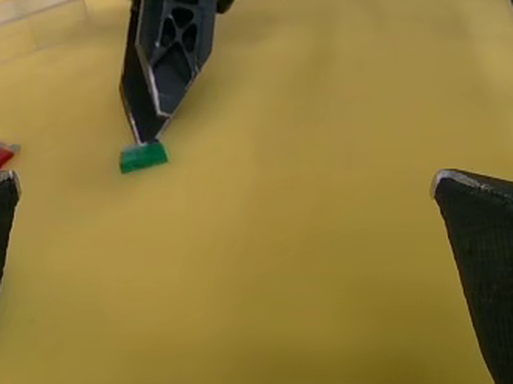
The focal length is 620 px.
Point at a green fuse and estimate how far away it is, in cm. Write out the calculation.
Location: (135, 158)
Edge pixels: (120, 162), (165, 150)
Size in the image = √((165 - 120)² + (162 - 150)²) = 47 px
Real size ≈ 1.8 cm
Distance from the camera = focal length × real size / size in the image = 620 × 1.8 / 47 = 23.7 cm
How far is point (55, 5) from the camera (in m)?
0.351
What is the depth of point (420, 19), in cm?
28.7
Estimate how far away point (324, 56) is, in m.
0.271
